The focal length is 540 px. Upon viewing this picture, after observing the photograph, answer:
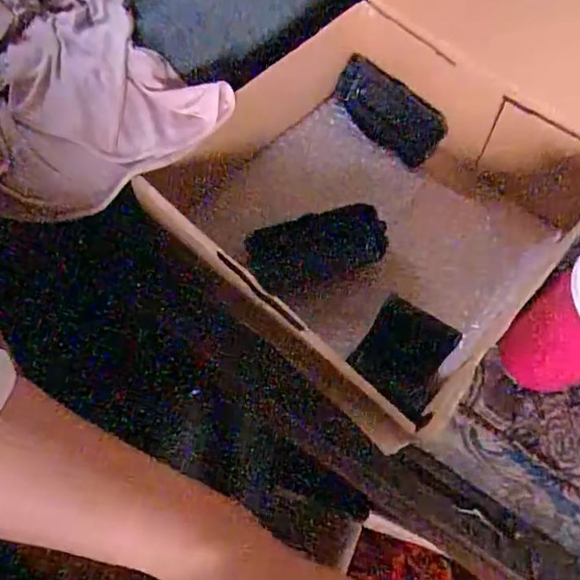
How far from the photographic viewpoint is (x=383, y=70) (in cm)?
50.1

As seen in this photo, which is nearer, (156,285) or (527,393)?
(156,285)

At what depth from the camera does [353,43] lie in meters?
0.493

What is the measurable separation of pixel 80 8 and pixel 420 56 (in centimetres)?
29.1

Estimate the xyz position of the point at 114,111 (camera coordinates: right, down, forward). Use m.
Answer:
(-0.129, -0.132, 0.393)

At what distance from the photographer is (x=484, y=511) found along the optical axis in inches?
17.21

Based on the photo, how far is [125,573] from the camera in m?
0.270

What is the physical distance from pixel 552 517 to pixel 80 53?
1.626 feet

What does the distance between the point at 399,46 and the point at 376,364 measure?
0.931 feet

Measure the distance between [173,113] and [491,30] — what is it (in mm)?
518

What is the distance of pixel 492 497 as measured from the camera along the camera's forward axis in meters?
0.435

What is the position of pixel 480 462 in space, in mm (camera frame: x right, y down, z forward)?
(146, 131, 425)

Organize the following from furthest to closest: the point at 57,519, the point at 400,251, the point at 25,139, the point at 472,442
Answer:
1. the point at 400,251
2. the point at 472,442
3. the point at 25,139
4. the point at 57,519

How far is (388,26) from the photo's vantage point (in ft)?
1.525

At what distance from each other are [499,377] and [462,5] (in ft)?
1.799

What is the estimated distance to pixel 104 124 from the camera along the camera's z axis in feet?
1.274

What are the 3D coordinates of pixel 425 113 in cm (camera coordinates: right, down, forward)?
(12.6, -16.5, 49.6)

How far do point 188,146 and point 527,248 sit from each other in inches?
11.24

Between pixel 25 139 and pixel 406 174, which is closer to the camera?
pixel 25 139

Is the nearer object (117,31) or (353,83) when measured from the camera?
(117,31)

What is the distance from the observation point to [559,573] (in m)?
0.419

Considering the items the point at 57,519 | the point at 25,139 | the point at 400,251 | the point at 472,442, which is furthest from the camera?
the point at 400,251

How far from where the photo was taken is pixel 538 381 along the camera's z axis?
0.431m
